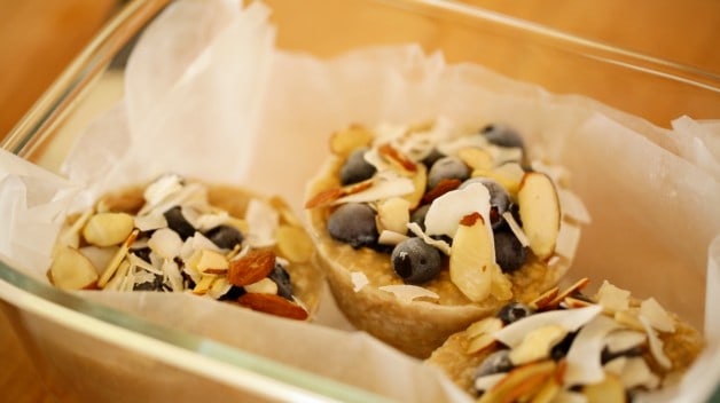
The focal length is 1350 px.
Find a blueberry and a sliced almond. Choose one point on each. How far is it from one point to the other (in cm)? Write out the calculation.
Blueberry: pixel (353, 224), depth ≈ 33.3 cm
Sliced almond: pixel (539, 213), depth ≈ 32.6 cm
Offset in the image plane ≈ 4.5 cm
Depth offset = 33.3 - 32.6 = 0.7 cm
Total distance = sqrt(offset in the image plane^2 + depth offset^2) = sqrt(4.5^2 + 0.7^2) = 4.6 cm
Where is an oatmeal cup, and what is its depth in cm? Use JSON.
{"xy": [437, 227], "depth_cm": 32.0}
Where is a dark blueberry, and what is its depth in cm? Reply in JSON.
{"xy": [416, 261], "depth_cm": 31.9}
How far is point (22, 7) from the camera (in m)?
0.425
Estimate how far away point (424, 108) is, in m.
0.380
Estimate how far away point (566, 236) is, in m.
0.342
